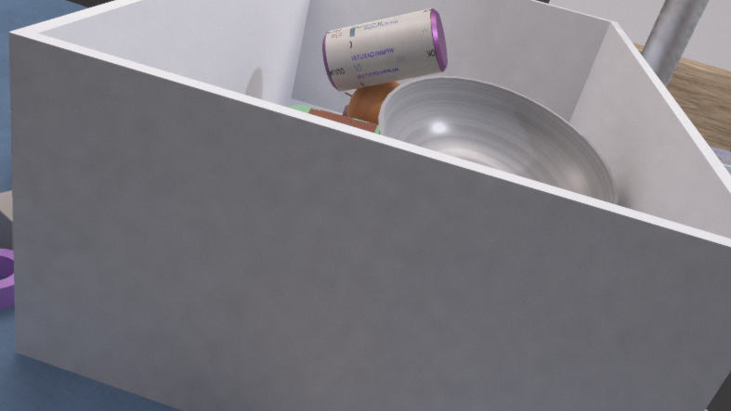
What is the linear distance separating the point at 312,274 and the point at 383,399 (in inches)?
3.57

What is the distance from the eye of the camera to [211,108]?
331 millimetres

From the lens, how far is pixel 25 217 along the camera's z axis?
0.386 metres

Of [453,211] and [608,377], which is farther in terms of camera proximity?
[608,377]

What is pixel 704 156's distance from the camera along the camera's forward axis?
0.424 m

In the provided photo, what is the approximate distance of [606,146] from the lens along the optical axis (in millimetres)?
665

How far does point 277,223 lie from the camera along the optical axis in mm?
353

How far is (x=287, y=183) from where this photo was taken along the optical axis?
0.341 metres

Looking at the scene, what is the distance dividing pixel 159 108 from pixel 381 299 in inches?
6.09

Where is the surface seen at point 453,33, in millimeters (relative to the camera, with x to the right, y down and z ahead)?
(116, -226, 871)

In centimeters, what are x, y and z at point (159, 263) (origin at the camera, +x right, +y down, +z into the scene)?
(-12.0, 3.4, 38.1)

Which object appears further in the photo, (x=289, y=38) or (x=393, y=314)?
(x=289, y=38)

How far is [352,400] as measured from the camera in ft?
1.300

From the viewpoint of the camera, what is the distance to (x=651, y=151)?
0.527 meters

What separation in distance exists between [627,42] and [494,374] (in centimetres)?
49.8

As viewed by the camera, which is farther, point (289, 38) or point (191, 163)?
point (289, 38)

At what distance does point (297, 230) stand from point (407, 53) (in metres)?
0.366
